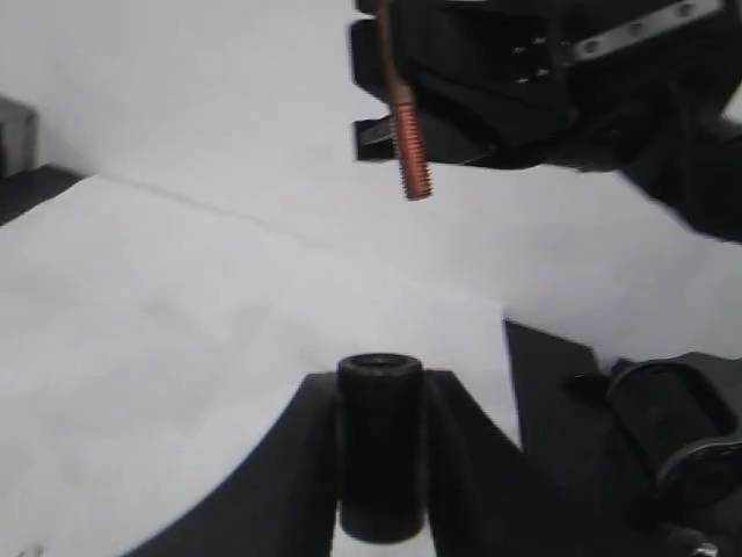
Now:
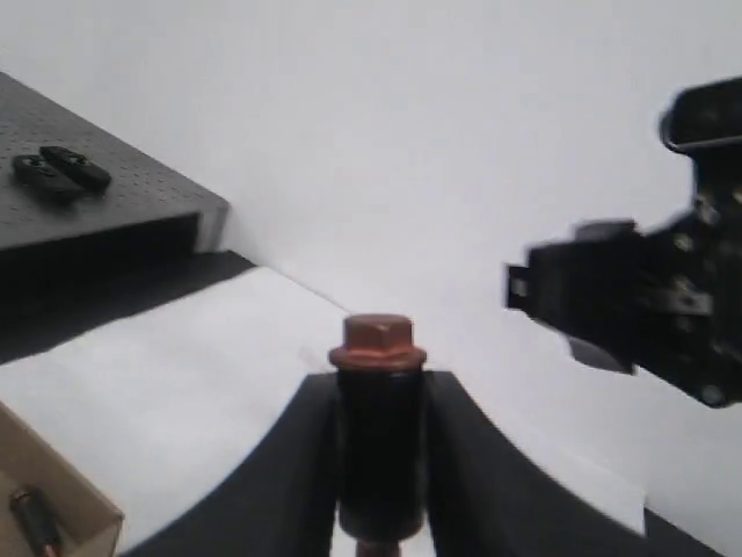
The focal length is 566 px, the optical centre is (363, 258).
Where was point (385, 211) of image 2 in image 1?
[215, 90]
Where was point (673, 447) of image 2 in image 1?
[523, 265]
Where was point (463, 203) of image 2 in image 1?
[295, 67]
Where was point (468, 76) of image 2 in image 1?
out of view
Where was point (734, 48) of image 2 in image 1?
out of view
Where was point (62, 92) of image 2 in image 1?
out of view
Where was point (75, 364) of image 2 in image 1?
out of view
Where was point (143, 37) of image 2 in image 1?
out of view
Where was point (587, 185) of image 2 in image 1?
hidden
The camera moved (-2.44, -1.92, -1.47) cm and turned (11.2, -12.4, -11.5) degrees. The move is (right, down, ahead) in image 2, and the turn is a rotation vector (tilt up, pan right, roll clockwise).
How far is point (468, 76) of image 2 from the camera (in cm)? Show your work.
Match in image 1: out of view, so can't triangulate
Estimated depth ≈ 69.2 cm
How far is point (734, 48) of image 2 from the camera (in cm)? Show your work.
Match in image 1: out of view, so can't triangulate
Estimated depth ≈ 57.6 cm
